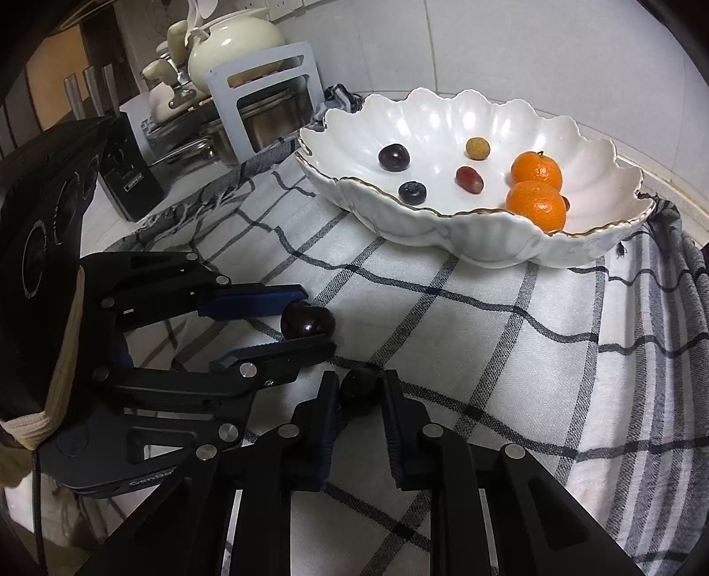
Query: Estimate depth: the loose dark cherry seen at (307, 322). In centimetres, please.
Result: 13.5
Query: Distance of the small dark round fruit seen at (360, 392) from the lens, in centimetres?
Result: 11.1
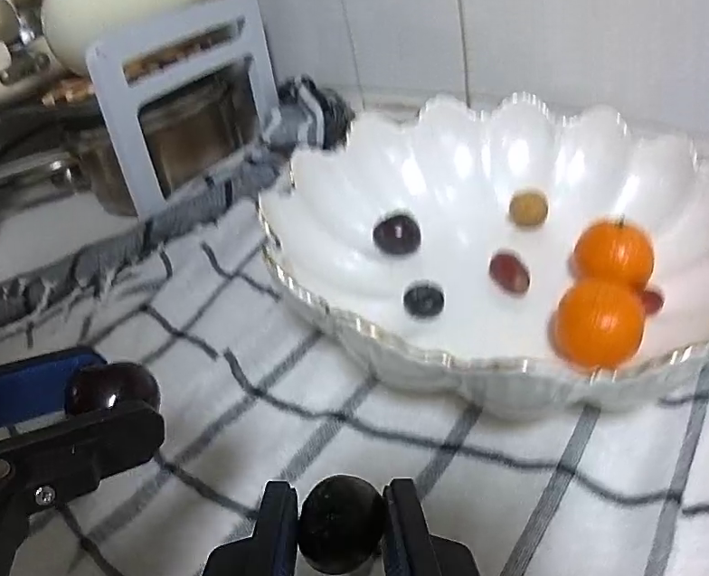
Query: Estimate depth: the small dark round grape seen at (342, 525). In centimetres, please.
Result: 10.8
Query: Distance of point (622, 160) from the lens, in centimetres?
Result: 35.5
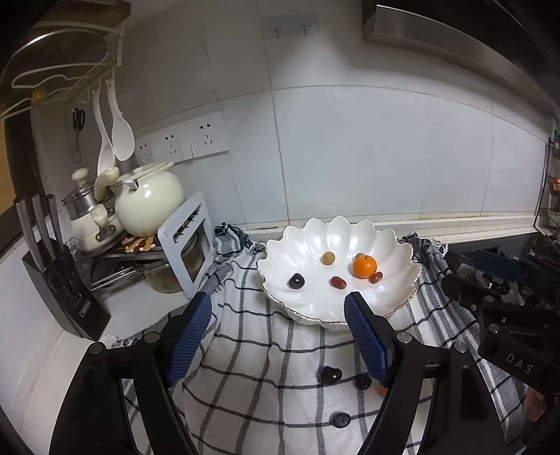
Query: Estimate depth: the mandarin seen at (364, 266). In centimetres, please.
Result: 37.2
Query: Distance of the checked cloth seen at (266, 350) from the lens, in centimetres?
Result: 29.5
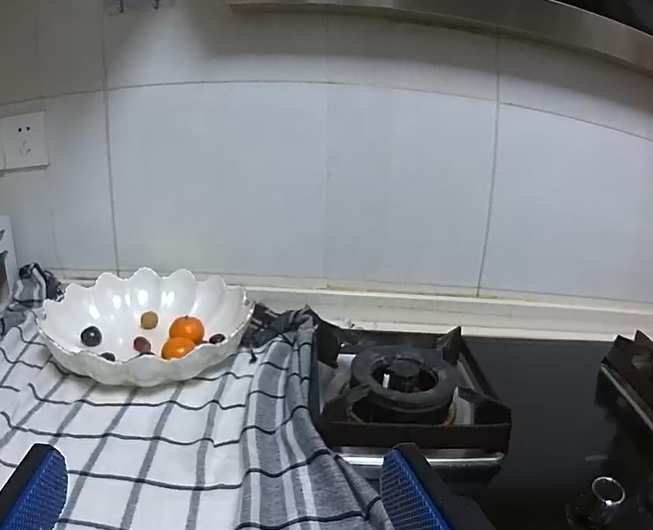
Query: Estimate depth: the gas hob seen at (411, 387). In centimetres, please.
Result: 50.2
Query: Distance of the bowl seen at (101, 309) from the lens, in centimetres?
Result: 64.1
